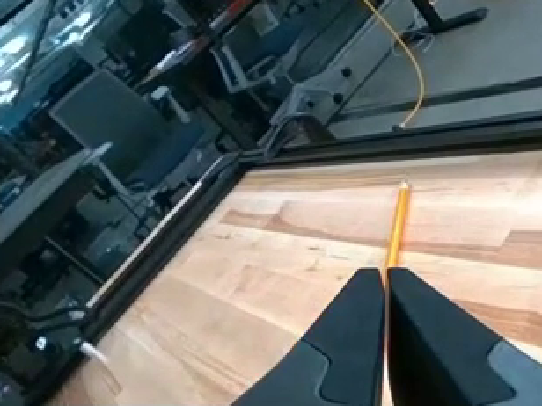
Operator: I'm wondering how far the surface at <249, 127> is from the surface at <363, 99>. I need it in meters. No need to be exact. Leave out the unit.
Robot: 0.68
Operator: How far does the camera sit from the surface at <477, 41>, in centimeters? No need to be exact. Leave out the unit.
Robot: 269
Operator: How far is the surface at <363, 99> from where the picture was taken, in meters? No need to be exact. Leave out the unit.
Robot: 3.23
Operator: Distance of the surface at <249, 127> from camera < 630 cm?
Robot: yes
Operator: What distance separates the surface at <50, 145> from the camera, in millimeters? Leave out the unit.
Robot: 3395
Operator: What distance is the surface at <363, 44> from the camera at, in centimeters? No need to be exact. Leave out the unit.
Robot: 368
